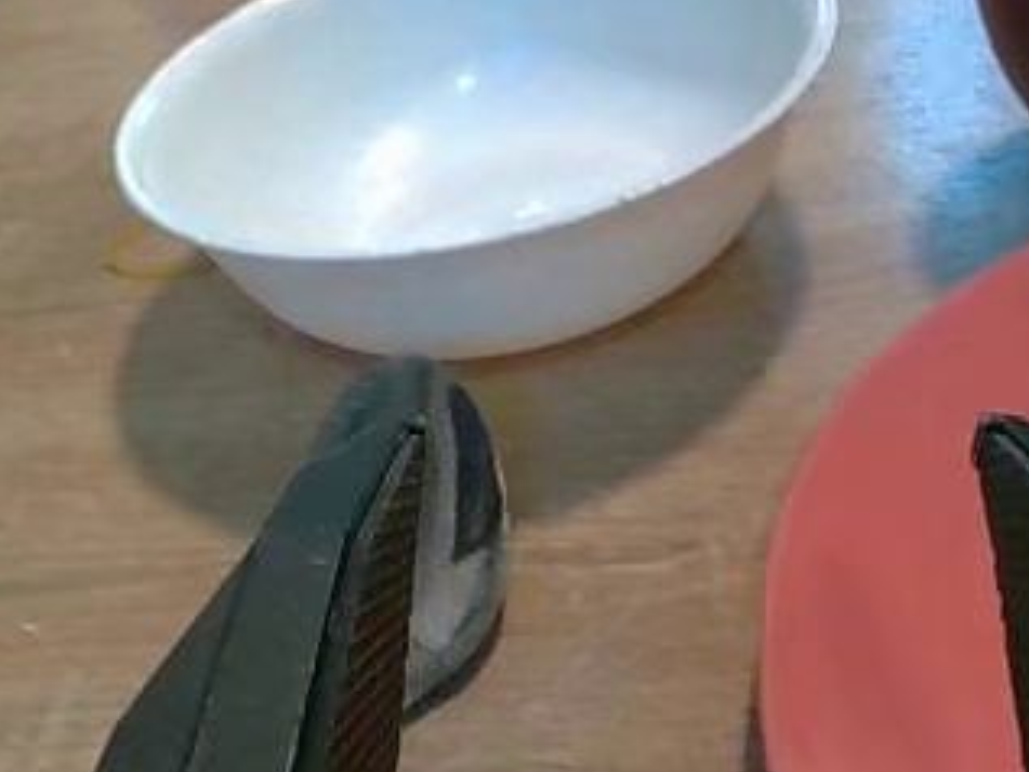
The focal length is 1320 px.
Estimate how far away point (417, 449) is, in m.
0.098
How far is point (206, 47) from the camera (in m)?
0.312
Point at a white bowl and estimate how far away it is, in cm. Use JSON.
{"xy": [469, 141], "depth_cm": 33.7}
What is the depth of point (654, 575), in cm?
21.6
